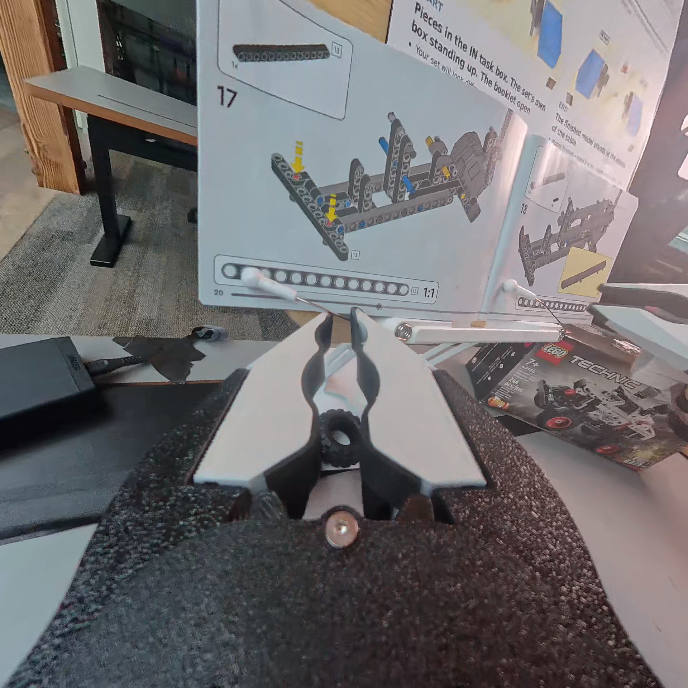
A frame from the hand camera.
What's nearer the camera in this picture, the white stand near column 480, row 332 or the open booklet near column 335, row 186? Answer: The open booklet
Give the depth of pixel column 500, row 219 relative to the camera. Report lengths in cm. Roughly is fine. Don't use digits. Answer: Twenty centimetres
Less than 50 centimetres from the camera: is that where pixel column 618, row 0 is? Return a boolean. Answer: True
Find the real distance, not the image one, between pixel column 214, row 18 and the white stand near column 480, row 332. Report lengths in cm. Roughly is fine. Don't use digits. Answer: Twenty-one centimetres
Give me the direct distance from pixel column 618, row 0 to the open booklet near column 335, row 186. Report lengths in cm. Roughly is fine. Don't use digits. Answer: Twenty-six centimetres
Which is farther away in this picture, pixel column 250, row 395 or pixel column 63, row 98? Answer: Pixel column 63, row 98
